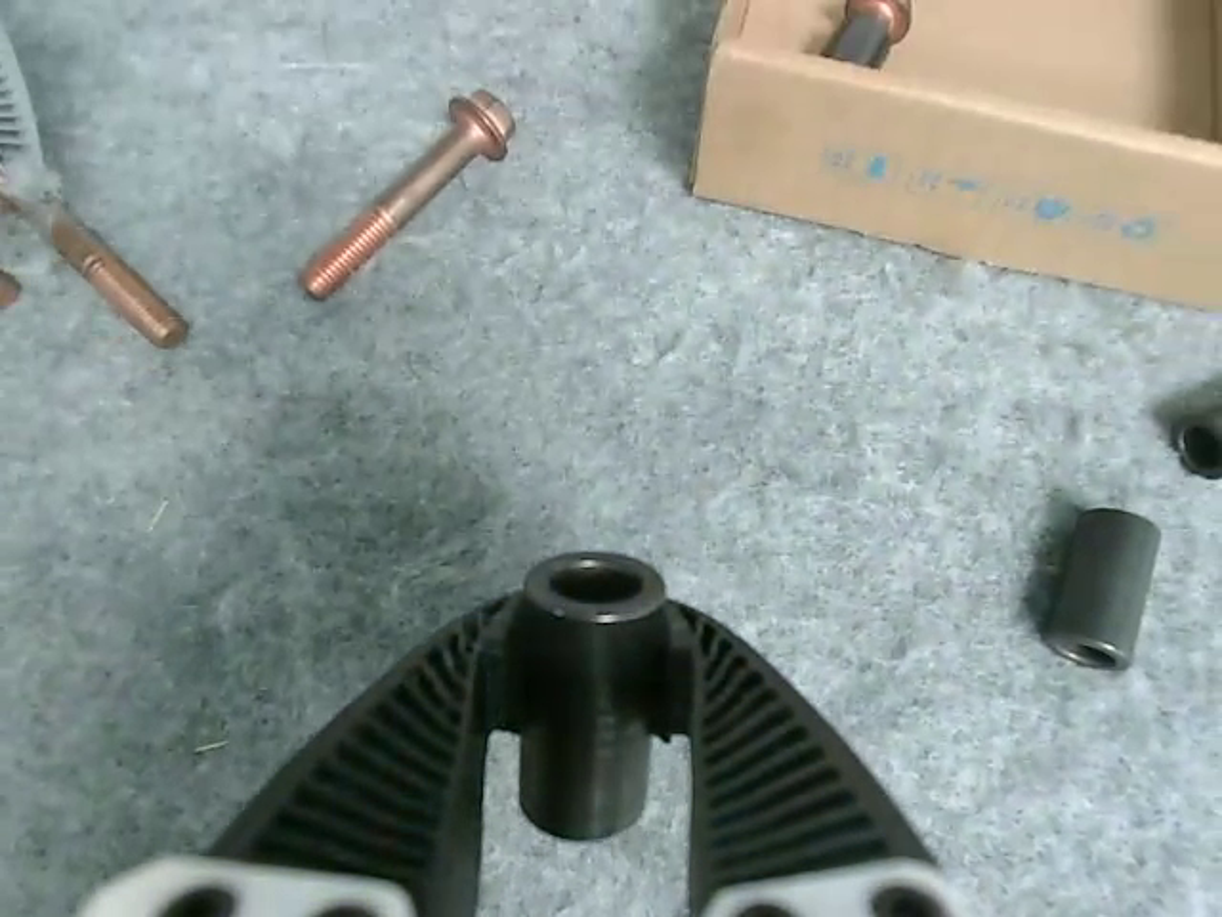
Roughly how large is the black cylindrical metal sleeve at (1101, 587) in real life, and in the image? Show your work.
Real size ≈ 3.6 cm
Endpoints: (1083, 663), (1120, 511)
Size in pixels = √((1120 − 1083)² + (663 − 511)²) = 156 px
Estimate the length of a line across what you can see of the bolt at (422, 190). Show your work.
Real size ≈ 7.0 cm
Endpoints: (332, 293), (501, 101)
Size in pixels = √((501 − 332)² + (293 − 101)²) = 256 px
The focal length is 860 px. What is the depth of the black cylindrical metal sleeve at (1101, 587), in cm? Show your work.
Distance from the camera = focal length × real size ÷ size in pixels = 860 × 3.6 ÷ 156 = 19.8 cm
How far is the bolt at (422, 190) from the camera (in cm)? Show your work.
Distance from the camera = focal length × real size ÷ size in pixels = 860 × 7.0 ÷ 256 = 23.5 cm
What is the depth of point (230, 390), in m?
0.22
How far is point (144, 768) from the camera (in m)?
0.18
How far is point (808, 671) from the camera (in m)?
0.20
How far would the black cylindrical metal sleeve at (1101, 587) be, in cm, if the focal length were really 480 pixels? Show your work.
Distance from the camera = focal length × real size ÷ size in pixels = 480 × 3.6 ÷ 156 = 11.1 cm
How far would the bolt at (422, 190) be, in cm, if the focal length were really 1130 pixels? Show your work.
Distance from the camera = focal length × real size ÷ size in pixels = 1130 × 7.0 ÷ 256 = 30.9 cm
